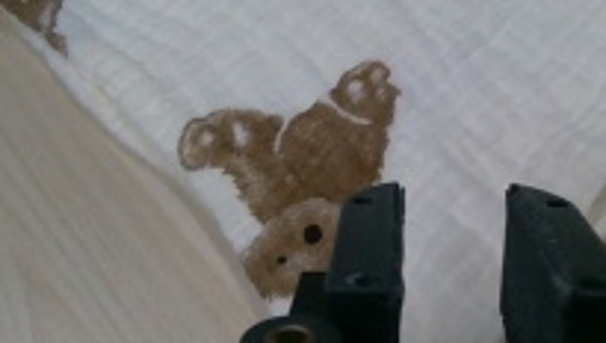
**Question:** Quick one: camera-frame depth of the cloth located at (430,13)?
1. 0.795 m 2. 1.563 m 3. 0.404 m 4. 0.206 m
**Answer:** 4. 0.206 m

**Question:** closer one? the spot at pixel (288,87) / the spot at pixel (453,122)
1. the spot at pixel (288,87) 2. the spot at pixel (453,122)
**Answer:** 2. the spot at pixel (453,122)

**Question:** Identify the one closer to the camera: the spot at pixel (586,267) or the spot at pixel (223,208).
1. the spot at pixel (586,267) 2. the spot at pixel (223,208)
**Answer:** 1. the spot at pixel (586,267)

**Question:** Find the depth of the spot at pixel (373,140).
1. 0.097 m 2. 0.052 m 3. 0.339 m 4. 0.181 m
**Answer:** 4. 0.181 m

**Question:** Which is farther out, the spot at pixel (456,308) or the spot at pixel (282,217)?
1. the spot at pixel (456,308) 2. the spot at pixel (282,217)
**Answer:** 2. the spot at pixel (282,217)

